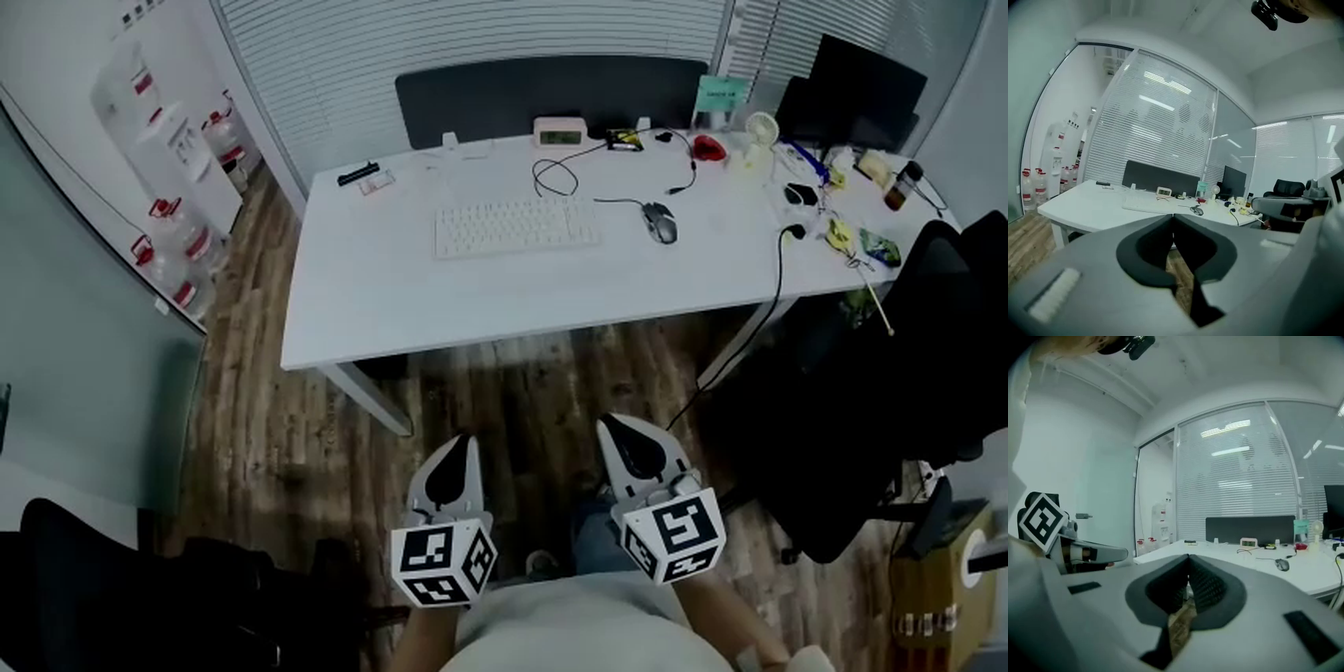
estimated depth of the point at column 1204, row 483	1.0m
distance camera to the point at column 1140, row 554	1.8m
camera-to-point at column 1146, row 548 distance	1.9m
